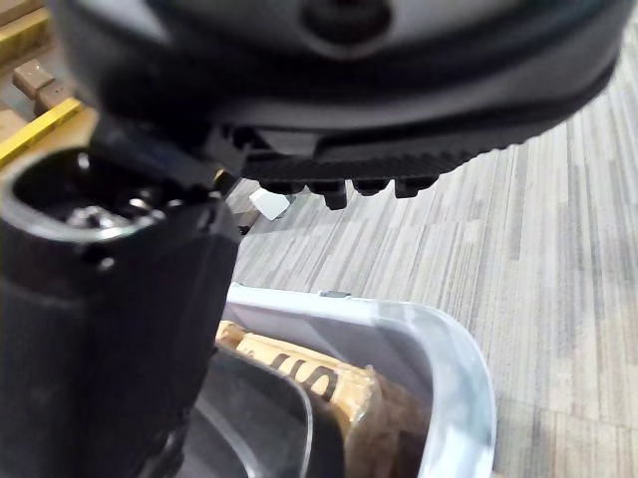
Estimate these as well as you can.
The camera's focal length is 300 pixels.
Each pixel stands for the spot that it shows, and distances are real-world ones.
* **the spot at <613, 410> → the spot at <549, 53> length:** 692 millimetres
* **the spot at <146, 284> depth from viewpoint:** 52 millimetres
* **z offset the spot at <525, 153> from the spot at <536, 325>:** 288 millimetres
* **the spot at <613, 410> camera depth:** 487 millimetres
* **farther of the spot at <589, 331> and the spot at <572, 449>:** The spot at <589, 331>
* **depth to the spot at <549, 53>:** 44 millimetres
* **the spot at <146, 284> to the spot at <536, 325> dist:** 764 millimetres
